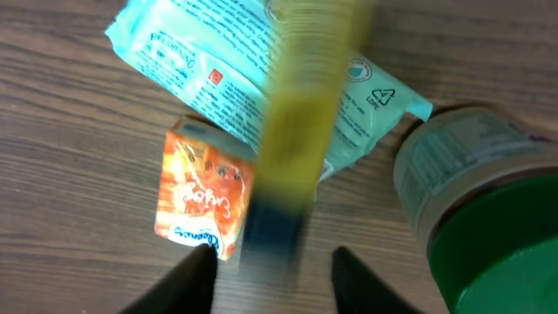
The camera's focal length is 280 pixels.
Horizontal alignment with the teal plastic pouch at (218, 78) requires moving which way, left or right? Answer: left
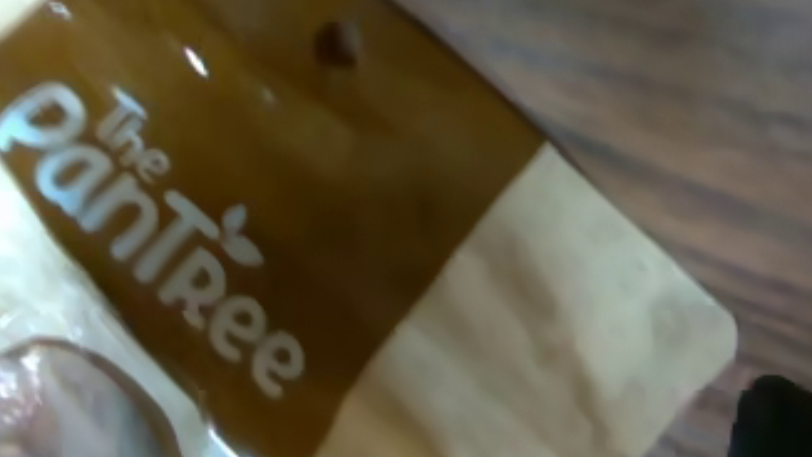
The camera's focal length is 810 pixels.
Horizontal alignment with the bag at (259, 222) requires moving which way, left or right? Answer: left
